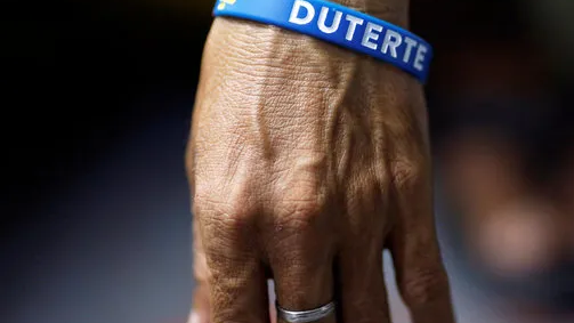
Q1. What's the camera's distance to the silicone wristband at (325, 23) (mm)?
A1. It's 328 millimetres away.

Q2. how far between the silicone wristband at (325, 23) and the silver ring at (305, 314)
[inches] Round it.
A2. roughly 4 inches

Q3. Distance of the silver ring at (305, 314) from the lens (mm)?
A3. About 335 millimetres.

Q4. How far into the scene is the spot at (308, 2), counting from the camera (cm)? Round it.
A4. 33 centimetres, roughly.

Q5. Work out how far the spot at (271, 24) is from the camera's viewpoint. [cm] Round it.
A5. 33 centimetres.

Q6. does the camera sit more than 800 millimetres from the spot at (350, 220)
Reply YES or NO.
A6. NO

